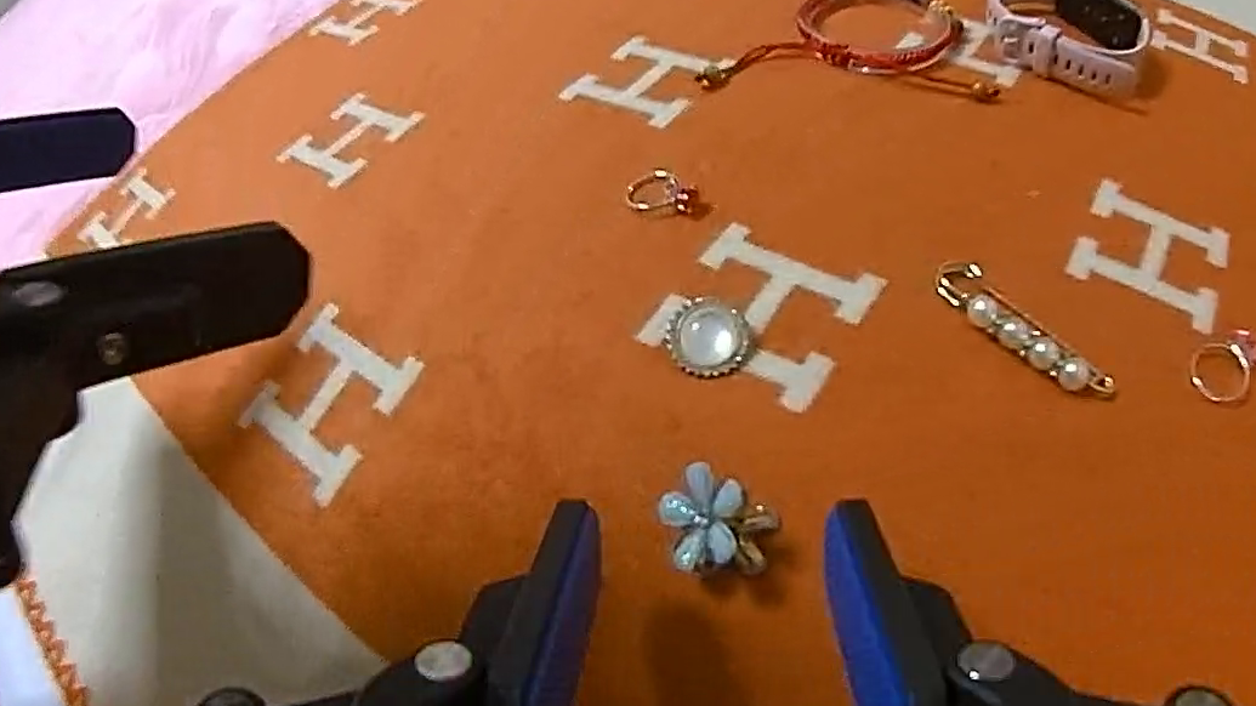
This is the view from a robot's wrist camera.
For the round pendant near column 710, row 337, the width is 0.02 metres.
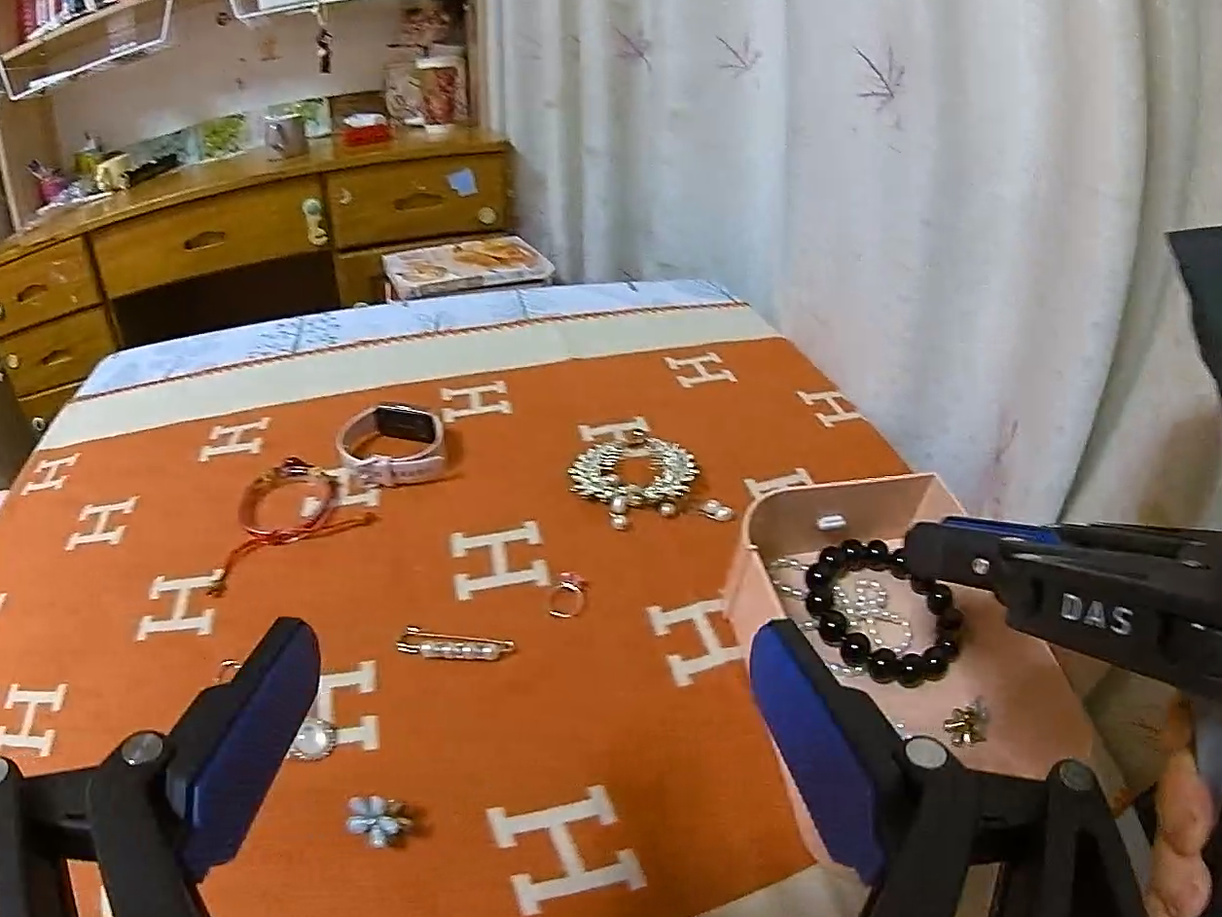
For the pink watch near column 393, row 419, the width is 0.07 metres.
